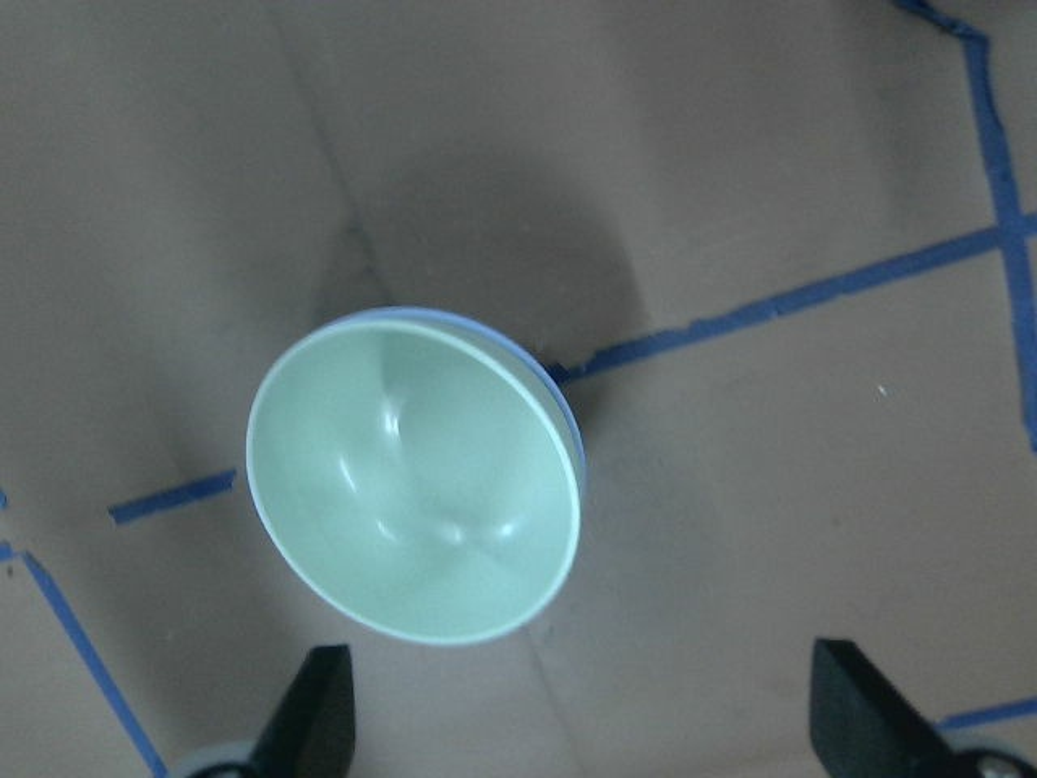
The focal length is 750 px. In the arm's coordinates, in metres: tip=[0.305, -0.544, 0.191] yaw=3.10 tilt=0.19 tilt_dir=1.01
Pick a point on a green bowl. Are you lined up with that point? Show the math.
Green bowl: pixel (413, 503)
Going straight down, the gripper lands at: (586, 450)
Gap right in the image ≈ -0.079 m
Gap up in the image ≈ -0.040 m
Image right, in the arm's axes = (cos(yaw), sin(yaw)) = (cos(3.10), sin(3.10)) = (-0.999, 0.042)
Image up, in the arm's axes = (-sin(yaw), cos(yaw)) = (-0.042, -0.999)
Move = gap right × image right + gap up × image up = -0.079 × (-0.999, 0.042) + (-0.040) × (-0.042, -0.999) = (0.081, 0.037) m
Target = tip + move = (0.305, -0.544) + (0.081, 0.037) = (0.386, -0.507) m
Length of the move = √(0.081² + 0.037²) = 0.089 m
Lined up (within 0.02 m)? 0.089 ≥ 0.02, so no
